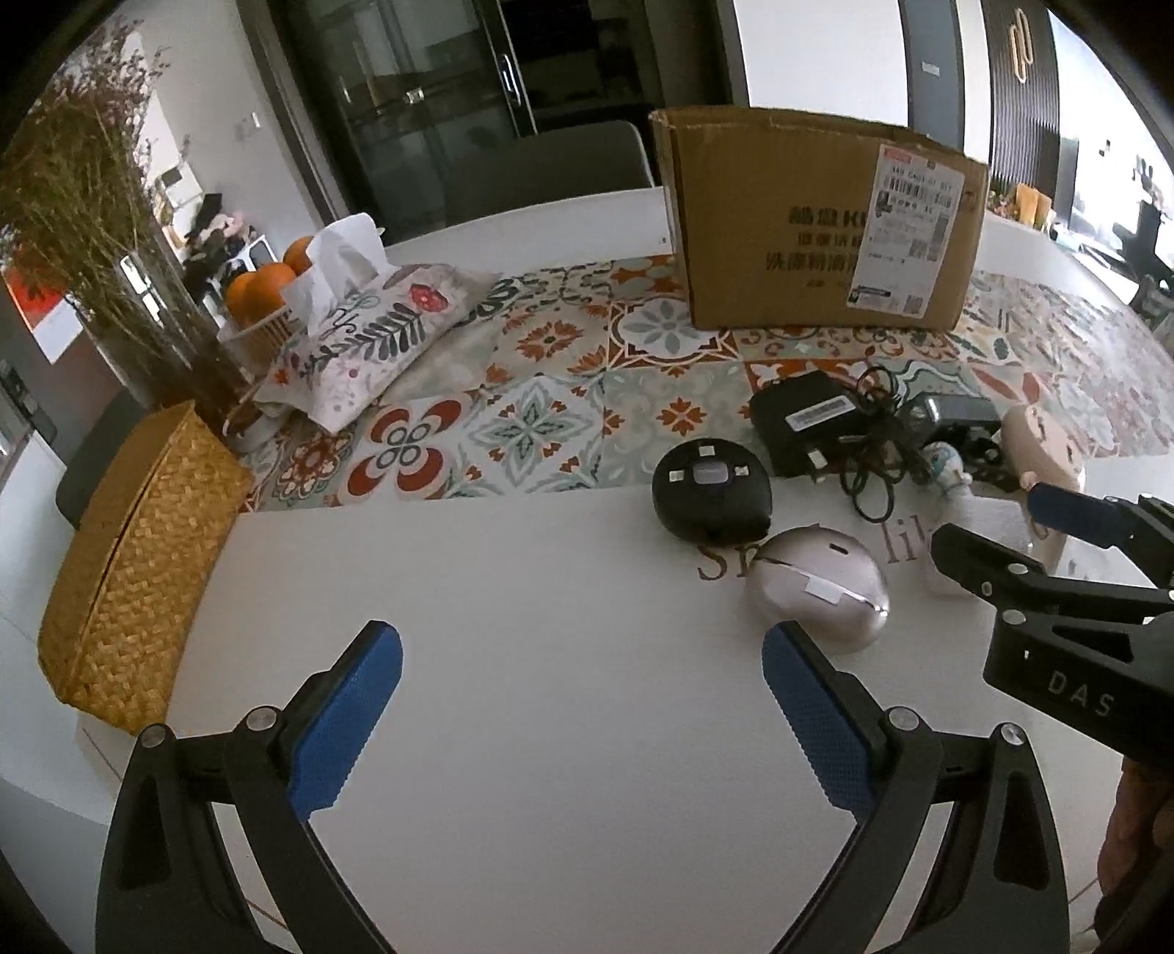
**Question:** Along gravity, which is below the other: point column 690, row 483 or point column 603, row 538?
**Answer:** point column 603, row 538

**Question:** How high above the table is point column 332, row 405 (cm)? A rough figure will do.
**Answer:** 4

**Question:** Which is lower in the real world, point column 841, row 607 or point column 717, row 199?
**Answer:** point column 841, row 607

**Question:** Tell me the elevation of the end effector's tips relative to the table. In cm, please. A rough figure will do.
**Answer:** 6

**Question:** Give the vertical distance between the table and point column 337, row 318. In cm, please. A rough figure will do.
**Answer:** 7

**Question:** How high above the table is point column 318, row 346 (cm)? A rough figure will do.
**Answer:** 7

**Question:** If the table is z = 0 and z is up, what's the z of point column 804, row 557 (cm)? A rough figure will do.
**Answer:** 3

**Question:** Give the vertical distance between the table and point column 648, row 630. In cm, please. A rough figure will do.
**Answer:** 0

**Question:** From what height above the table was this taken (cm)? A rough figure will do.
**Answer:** 19

